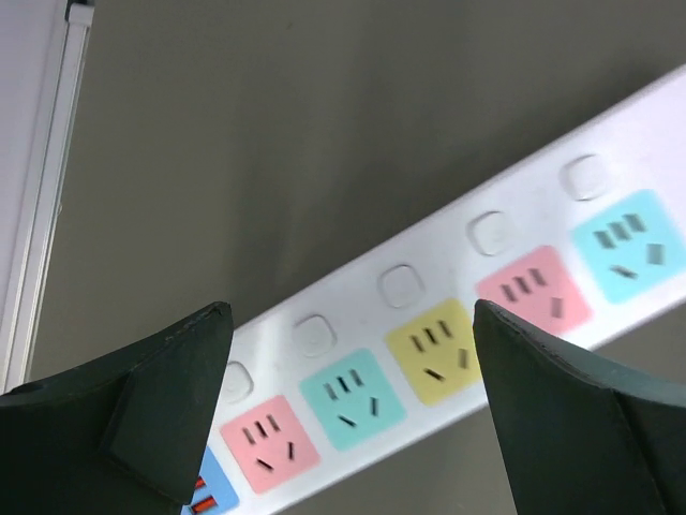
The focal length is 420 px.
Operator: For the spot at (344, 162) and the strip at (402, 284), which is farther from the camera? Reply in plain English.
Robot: The spot at (344, 162) is the more distant one.
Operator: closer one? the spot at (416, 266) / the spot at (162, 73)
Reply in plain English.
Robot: The nearer one is the spot at (416, 266).
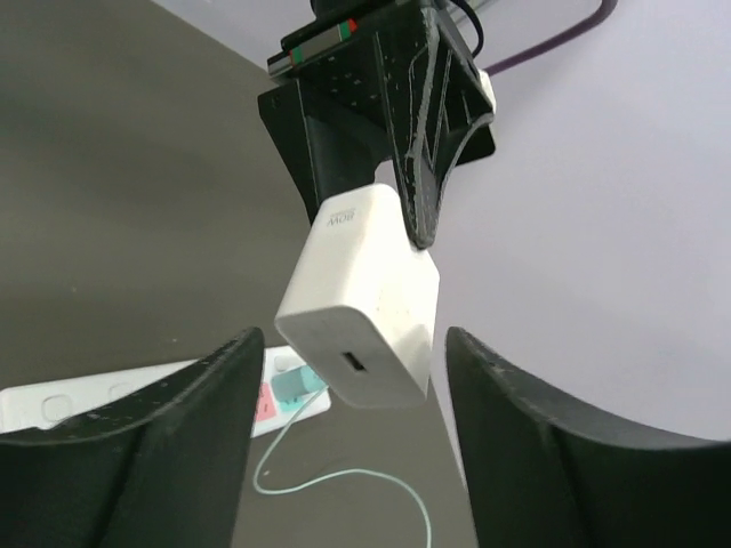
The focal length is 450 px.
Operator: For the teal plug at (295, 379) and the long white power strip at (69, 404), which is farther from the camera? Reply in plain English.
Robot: The teal plug is the more distant one.
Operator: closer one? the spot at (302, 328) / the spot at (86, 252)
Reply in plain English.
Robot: The nearer one is the spot at (302, 328).
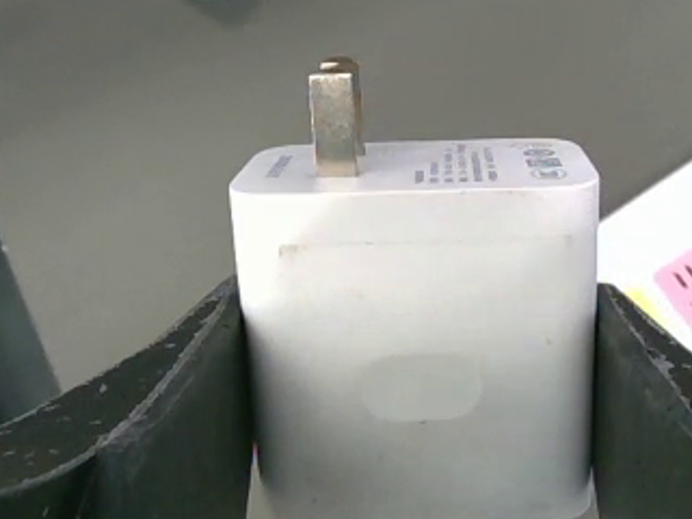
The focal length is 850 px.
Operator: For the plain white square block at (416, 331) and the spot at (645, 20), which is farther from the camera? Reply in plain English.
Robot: The spot at (645, 20) is the more distant one.
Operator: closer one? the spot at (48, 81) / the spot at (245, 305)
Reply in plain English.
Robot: The nearer one is the spot at (245, 305).
